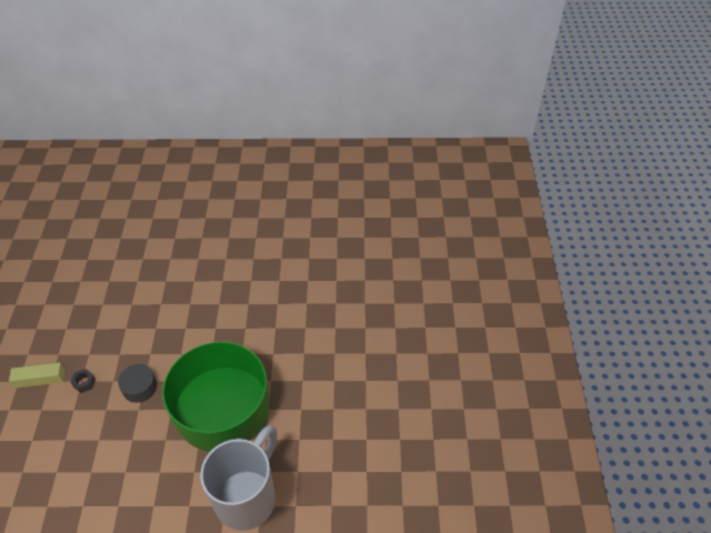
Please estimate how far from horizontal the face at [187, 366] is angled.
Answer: 88°
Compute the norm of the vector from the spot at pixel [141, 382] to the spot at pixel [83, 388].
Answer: 79 mm
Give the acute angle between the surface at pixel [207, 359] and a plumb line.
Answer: 3°
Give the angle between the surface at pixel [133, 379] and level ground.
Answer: 0°
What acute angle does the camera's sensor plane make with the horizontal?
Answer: 39°
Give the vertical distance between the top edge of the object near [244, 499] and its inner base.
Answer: 82 mm
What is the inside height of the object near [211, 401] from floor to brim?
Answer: 57 mm
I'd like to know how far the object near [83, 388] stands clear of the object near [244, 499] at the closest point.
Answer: 224 mm
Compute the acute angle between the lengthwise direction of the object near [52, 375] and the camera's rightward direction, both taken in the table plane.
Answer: 8°
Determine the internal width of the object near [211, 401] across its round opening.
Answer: 122 mm
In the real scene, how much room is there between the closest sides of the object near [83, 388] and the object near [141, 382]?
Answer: 38 mm
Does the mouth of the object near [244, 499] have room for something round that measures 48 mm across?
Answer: yes
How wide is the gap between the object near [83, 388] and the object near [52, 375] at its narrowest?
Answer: 16 mm
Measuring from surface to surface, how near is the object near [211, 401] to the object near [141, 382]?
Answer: 31 mm
